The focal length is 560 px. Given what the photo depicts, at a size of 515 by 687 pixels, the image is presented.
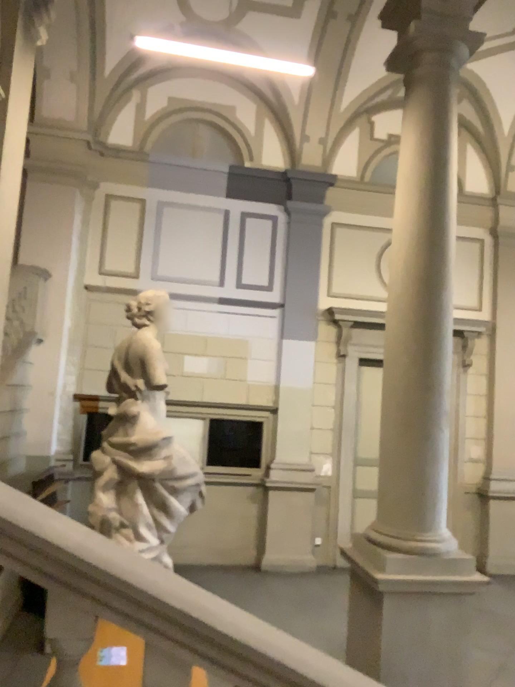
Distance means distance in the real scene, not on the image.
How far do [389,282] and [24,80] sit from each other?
318 centimetres

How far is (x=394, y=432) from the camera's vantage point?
444 centimetres

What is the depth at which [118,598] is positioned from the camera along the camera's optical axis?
4.89 feet

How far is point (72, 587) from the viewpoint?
1500mm

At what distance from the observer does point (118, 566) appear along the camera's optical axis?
1507mm

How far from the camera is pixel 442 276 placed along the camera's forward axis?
4.44m

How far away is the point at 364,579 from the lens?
14.5ft

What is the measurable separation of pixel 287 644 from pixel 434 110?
4.27 meters

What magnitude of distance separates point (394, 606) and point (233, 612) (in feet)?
9.81

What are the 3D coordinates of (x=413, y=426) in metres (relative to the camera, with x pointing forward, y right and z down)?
(4.41, 1.21, 0.66)

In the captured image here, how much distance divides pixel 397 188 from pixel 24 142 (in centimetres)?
302

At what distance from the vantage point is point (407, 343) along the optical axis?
4.48m

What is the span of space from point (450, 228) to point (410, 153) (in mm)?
717

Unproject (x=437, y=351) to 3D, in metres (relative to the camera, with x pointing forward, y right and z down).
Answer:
(4.38, 1.39, 0.08)

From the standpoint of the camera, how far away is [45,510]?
5.29 ft

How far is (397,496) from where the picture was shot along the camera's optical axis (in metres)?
4.38

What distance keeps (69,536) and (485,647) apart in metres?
3.84

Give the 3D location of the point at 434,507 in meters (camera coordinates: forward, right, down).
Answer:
(4.36, 1.36, 1.28)
